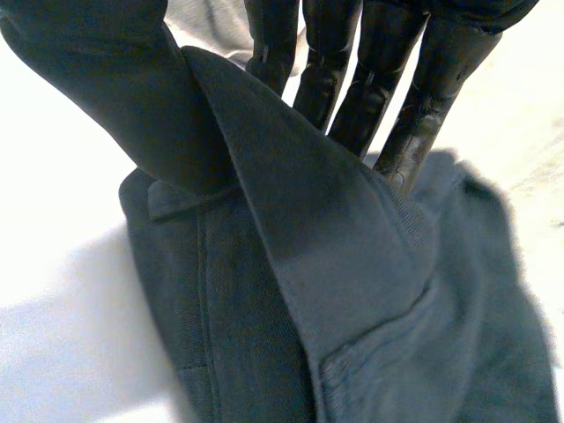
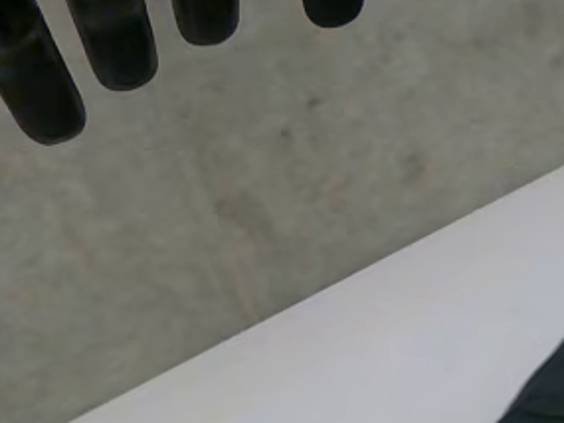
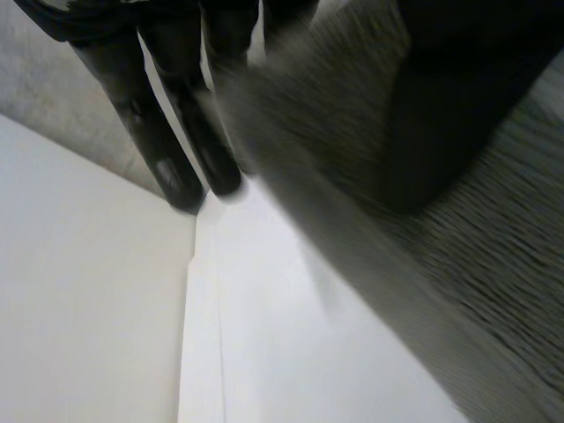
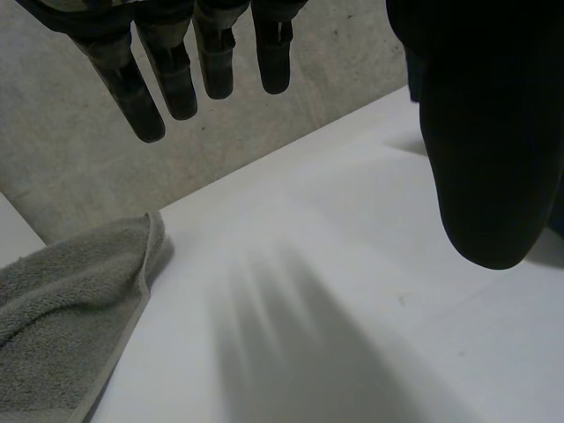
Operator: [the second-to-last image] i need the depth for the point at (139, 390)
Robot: roughly 30.4 cm
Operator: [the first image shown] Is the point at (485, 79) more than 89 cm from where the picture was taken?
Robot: no
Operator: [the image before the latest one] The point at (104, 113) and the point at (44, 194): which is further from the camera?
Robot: the point at (104, 113)
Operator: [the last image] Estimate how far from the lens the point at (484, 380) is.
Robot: roughly 15.5 cm
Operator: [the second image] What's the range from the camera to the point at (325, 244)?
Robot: roughly 76.3 cm
